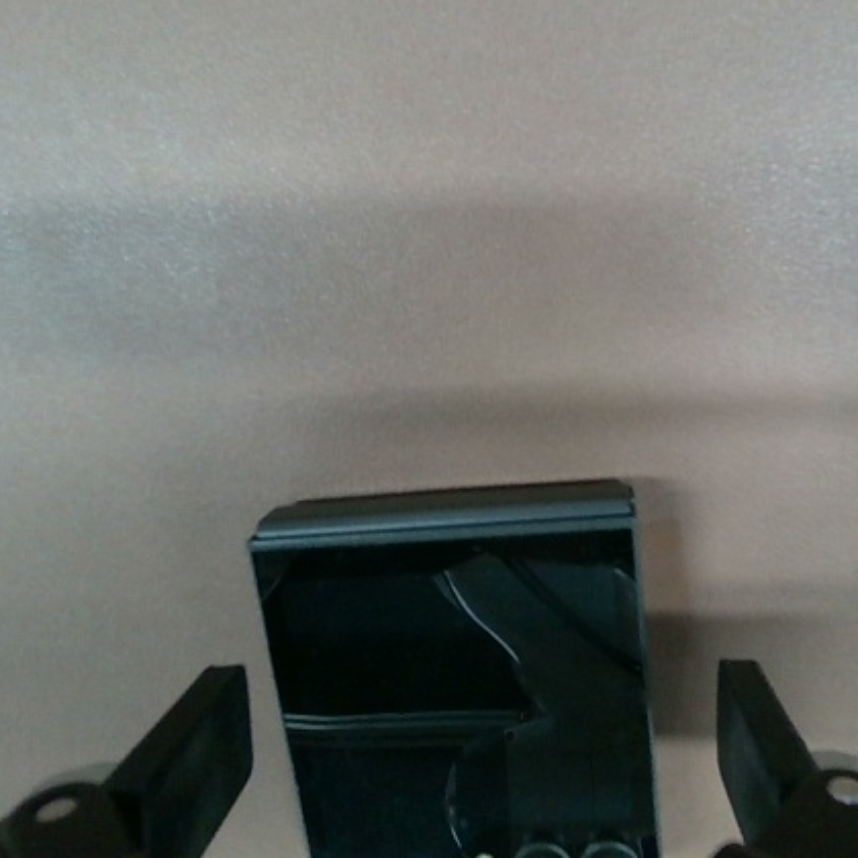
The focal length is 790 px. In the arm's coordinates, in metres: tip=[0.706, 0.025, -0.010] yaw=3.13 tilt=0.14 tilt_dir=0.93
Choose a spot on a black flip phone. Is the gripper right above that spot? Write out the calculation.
Black flip phone: at (454, 664)
Where the gripper would land: (487, 677)
Offset right in the image ≈ -0.003 m
Offset up in the image ≈ 0.015 m
Image right, in the arm's axes = (cos(yaw), sin(yaw)) = (cos(3.13), sin(3.13)) = (-1.000, 0.012)
Image up, in the arm's axes = (-sin(yaw), cos(yaw)) = (-0.012, -1.000)
Move = offset right × image right + offset up × image up = -0.003 × (-1.000, 0.012) + 0.015 × (-0.012, -1.000) = (0.003, -0.015) m
Target = tip + move = (0.706, 0.025) + (0.003, -0.015) = (0.709, 0.010) m
Length of the move = √(0.003² + (-0.015)²) = 0.015 m
Lined up (within 0.02 m)? 0.015 < 0.02, so yes
